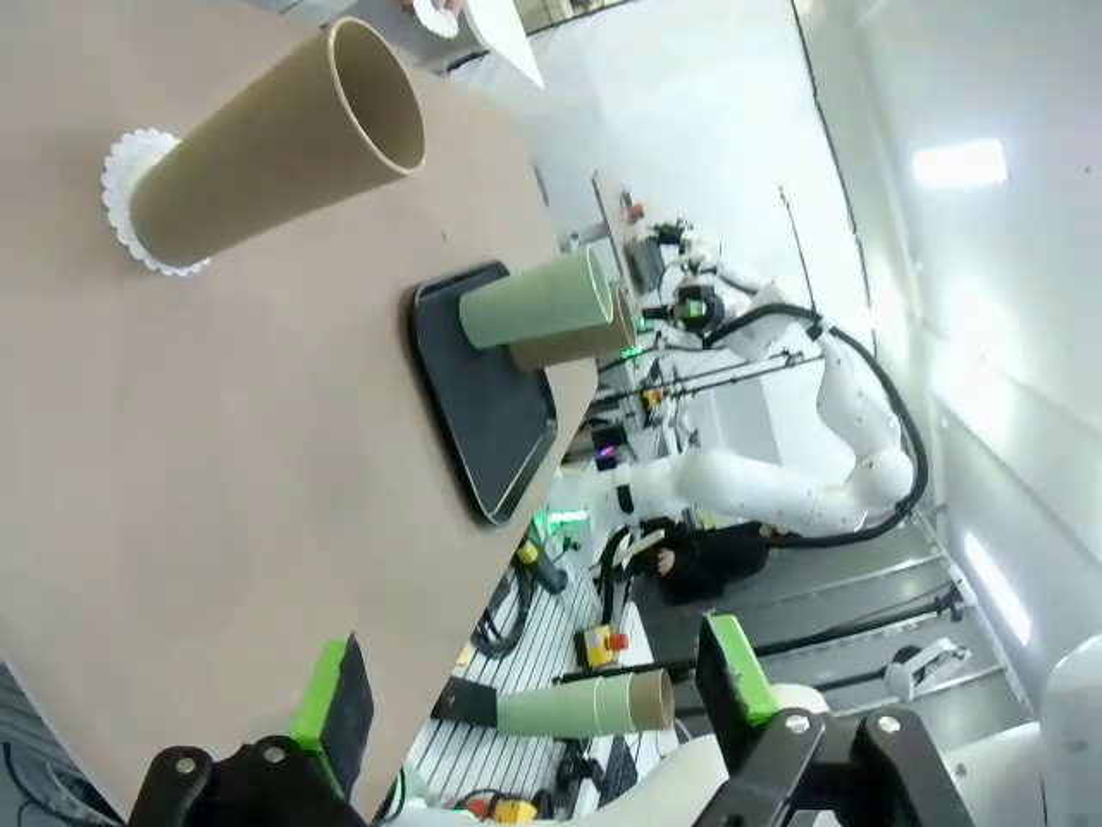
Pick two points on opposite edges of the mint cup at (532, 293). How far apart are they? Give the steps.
Real size ~ 7.1 cm
Opposite edges: (525, 272), (545, 334)
Apparent size = sqrt((545 - 525)**2 + (334 - 272)**2) = 65 px
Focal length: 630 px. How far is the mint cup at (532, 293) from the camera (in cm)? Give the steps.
Depth = focal length * real size / apparent size = 630 * 7.1 / 65 = 68.8 cm
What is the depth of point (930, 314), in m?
3.580
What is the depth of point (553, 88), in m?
3.252
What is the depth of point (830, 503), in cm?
105.7
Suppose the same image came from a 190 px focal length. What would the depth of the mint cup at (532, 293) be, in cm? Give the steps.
Depth = focal length * real size / apparent size = 190 * 7.1 / 65 = 20.8 cm
